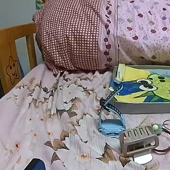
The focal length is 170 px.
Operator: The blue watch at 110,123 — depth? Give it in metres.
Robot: About 0.345 m from the camera.
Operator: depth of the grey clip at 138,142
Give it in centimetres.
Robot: I'd estimate 25.3 cm.
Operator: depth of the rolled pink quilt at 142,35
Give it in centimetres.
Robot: 54.7 cm from the camera.
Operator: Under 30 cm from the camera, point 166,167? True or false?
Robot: True
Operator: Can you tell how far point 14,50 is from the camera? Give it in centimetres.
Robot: It's 60.2 cm away.
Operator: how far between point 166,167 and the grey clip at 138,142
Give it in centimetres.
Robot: ~6.2 cm
